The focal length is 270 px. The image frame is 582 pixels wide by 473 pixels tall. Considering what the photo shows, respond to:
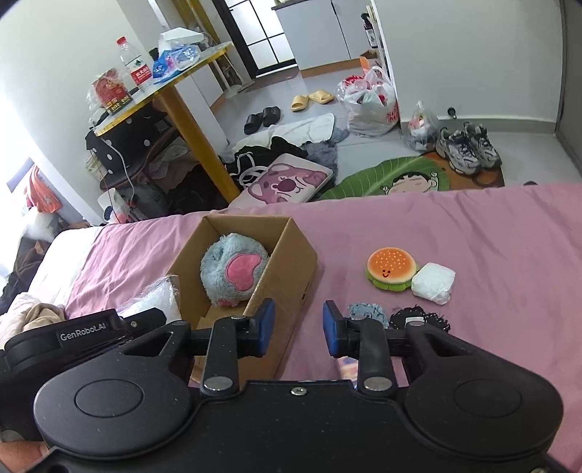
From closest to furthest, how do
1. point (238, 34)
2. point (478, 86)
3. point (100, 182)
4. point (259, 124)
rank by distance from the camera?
point (478, 86), point (100, 182), point (259, 124), point (238, 34)

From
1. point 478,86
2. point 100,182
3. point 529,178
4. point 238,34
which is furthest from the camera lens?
point 238,34

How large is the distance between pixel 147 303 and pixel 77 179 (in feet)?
4.774

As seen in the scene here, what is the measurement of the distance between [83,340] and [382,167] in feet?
3.795

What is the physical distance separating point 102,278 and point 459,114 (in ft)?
4.930

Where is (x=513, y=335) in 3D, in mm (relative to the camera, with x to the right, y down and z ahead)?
(227, 102, 208)

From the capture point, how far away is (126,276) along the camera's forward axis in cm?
49.6

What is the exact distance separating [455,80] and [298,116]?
3.382 feet

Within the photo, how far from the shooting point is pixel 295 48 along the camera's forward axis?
6.325 ft

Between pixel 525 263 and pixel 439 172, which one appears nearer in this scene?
pixel 525 263

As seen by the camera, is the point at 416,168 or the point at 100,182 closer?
the point at 416,168

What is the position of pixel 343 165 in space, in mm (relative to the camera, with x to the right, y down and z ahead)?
(201, -338, 1195)

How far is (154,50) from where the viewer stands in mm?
696

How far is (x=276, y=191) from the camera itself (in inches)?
41.51

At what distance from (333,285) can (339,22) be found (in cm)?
224.6

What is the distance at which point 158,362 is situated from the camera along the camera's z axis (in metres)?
0.060

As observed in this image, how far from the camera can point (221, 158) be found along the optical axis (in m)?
1.421

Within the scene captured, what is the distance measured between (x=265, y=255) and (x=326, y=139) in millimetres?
1154

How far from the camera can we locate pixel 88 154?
1.099 meters

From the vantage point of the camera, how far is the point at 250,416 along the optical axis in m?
0.047

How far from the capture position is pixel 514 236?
0.269 metres

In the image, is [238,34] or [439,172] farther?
[238,34]

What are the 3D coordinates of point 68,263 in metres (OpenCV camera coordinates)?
(-0.783, 0.080, 0.668)
